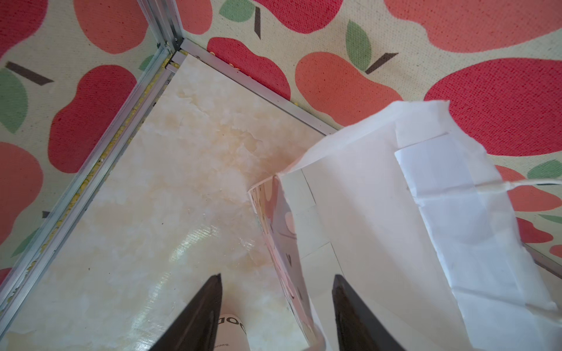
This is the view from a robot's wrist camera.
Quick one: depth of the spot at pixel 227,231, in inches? 13.0 in
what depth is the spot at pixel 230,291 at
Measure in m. 0.318 m
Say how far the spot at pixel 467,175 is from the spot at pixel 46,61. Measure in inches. 16.7 in
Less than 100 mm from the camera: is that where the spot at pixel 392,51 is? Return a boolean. False
